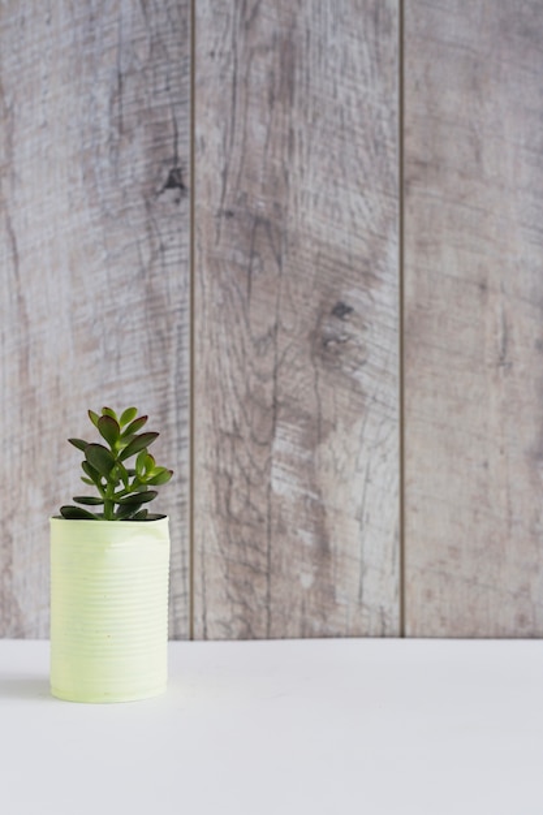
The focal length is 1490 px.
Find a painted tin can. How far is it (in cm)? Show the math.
Position in the image: (108, 609)
Edges: (107, 701), (111, 521)
Size in pixels = √((111 − 107)² + (701 − 521)²) = 180 px
True size ≈ 11.1 cm
Depth = focal length × true size / size in pixels = 1490 × 11.1 / 180 = 91.9 cm
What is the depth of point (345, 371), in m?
1.133
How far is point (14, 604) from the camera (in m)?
1.126
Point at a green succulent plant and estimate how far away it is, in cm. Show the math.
Position in the image: (116, 469)
Edges: (111, 520), (126, 408)
Size in pixels = √((126 − 111)² + (520 − 408)²) = 113 px
True size ≈ 7.1 cm
Depth = focal length × true size / size in pixels = 1490 × 7.1 / 113 = 93.6 cm
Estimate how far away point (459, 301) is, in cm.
113.6
